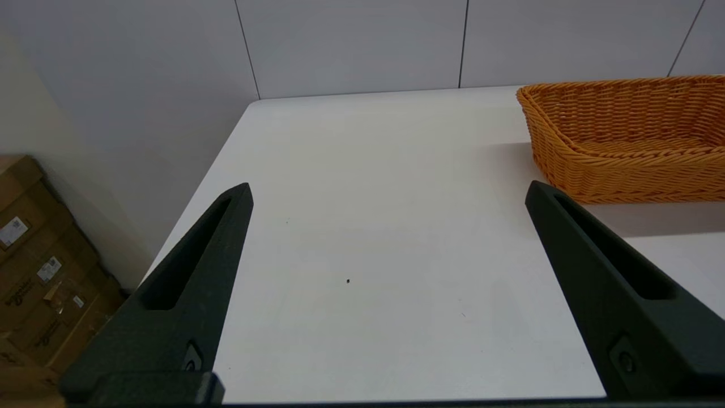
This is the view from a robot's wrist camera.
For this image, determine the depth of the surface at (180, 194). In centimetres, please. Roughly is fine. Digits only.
83
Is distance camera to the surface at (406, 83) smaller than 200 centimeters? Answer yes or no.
Yes
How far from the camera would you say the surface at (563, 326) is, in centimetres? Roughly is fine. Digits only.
32
